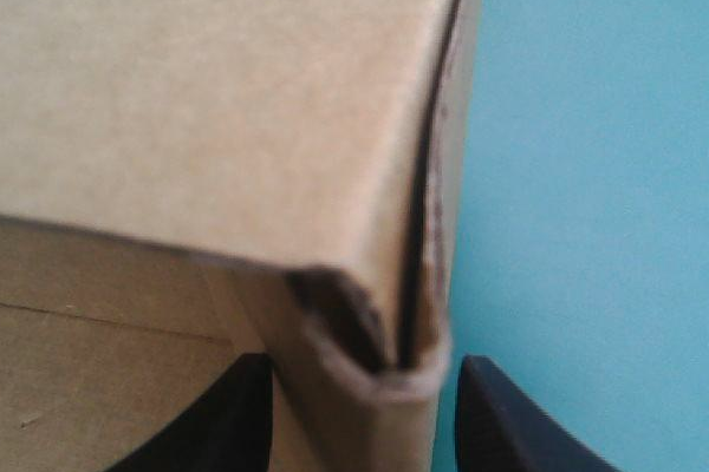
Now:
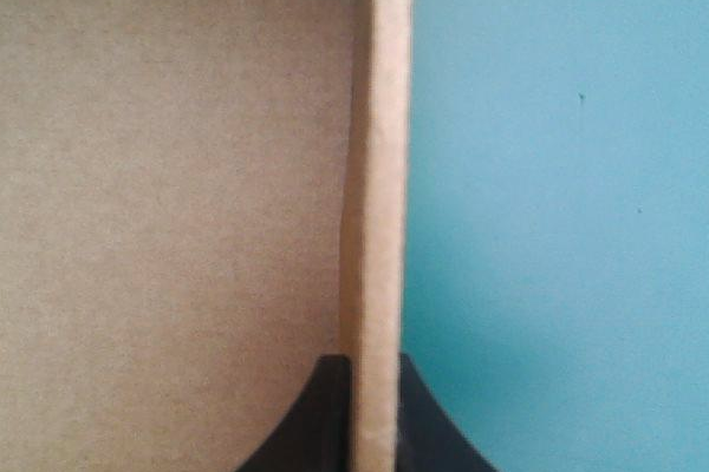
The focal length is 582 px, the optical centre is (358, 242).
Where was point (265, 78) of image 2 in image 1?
out of view
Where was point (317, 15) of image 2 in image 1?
out of view
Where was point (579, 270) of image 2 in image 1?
[585, 91]
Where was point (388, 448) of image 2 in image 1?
moved
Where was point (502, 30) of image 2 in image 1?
out of view
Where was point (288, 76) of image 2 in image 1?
out of view
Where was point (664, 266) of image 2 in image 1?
[645, 84]
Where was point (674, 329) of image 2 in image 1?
[653, 127]
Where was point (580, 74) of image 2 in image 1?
out of view
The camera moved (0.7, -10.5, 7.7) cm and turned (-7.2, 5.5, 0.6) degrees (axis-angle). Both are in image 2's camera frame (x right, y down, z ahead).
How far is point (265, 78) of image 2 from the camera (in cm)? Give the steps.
In image 1: out of view, so can't triangulate
Depth by eye ≈ 17.0 cm
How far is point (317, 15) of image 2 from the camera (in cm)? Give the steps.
In image 1: out of view, so can't triangulate
Depth by eye ≈ 16.8 cm
